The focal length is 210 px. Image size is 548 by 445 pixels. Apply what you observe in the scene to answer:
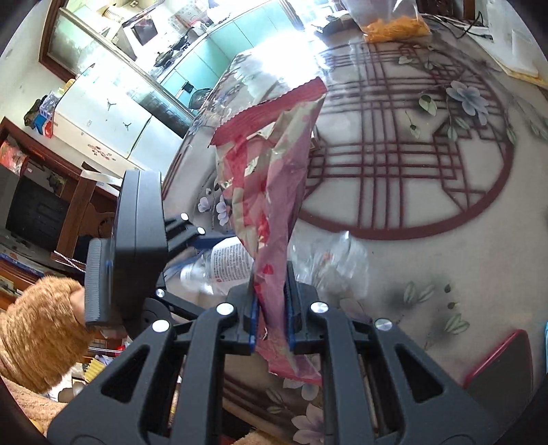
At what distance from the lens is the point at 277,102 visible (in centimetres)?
8.8

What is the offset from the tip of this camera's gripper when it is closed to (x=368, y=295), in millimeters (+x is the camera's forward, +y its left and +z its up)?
(36, -85, -36)

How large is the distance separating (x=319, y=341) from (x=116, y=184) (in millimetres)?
899

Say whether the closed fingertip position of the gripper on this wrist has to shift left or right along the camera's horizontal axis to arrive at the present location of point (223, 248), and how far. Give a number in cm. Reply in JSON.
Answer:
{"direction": "left", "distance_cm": 4.8}

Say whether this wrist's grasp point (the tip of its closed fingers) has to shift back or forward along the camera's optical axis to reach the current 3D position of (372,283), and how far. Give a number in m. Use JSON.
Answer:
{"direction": "forward", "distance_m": 0.039}

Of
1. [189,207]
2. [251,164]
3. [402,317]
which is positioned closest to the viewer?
[251,164]

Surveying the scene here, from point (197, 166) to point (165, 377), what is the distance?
389 mm

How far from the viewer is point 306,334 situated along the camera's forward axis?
68 mm

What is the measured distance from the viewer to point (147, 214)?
9.3cm

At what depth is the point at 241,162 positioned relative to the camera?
0.102 metres

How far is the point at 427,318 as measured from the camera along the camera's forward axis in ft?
0.421

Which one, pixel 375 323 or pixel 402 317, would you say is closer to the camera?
pixel 375 323

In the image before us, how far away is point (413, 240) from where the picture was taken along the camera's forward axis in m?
0.162

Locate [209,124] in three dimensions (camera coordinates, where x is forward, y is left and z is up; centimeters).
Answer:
(44.3, 14.8, 20.9)

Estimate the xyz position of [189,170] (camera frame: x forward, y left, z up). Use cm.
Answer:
(39.9, 16.9, 9.0)

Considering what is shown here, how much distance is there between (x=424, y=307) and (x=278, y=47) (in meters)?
0.676

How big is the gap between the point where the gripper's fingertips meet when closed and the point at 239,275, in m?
0.059

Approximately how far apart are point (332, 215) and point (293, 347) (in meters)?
0.165

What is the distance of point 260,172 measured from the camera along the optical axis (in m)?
0.093

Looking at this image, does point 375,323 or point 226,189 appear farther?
point 226,189

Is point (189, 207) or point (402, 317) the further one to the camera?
point (189, 207)

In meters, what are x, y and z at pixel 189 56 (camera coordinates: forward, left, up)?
(1.761, 0.947, 1.808)

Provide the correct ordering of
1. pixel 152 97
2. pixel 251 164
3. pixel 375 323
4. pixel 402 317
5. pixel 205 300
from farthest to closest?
1. pixel 152 97
2. pixel 205 300
3. pixel 402 317
4. pixel 251 164
5. pixel 375 323

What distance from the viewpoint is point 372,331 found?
0.207 ft

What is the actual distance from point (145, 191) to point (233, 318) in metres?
0.081

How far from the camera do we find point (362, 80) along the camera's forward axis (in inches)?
10.45

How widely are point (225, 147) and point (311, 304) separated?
8.7 cm
